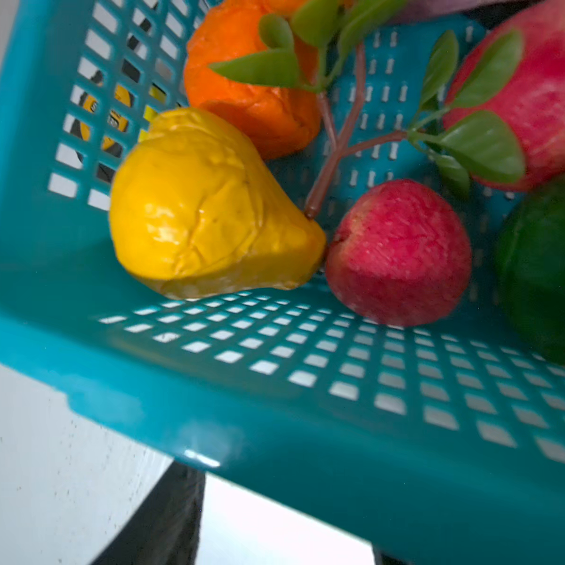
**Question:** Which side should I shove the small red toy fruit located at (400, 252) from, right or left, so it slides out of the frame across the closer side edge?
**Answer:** left

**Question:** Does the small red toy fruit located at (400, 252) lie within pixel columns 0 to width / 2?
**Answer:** no

